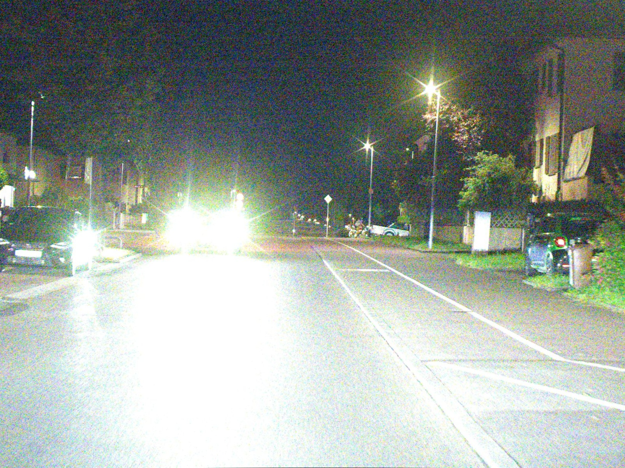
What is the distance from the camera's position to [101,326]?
664 inches

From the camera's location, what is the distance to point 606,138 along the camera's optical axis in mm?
43316

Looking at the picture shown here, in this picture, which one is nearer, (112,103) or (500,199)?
(112,103)

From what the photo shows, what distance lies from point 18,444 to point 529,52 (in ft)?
184

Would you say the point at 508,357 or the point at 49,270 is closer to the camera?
the point at 508,357

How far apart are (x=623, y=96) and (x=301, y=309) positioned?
29.4 meters

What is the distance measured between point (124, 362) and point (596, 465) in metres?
6.26

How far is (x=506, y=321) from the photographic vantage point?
1858 centimetres

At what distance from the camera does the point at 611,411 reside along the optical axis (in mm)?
10048

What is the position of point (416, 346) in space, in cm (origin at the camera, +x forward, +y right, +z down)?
(1488, 116, 124)

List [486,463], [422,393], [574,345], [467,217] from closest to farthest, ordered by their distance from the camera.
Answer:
[486,463] < [422,393] < [574,345] < [467,217]

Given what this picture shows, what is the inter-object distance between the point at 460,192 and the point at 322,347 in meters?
44.7

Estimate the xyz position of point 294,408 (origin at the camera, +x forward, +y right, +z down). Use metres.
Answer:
(10.22, -0.14, 1.32)

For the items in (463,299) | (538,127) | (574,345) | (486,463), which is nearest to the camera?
(486,463)

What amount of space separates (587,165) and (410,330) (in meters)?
29.5

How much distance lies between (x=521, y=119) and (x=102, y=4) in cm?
2044

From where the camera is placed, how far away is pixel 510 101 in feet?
171

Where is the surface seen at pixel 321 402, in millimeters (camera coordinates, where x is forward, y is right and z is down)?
(10643, 71, 1335)

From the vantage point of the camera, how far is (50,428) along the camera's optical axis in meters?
9.21

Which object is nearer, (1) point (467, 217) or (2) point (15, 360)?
(2) point (15, 360)

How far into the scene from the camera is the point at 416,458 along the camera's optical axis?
833 centimetres

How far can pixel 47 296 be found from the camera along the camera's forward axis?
2203 centimetres

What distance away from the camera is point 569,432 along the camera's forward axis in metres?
9.14
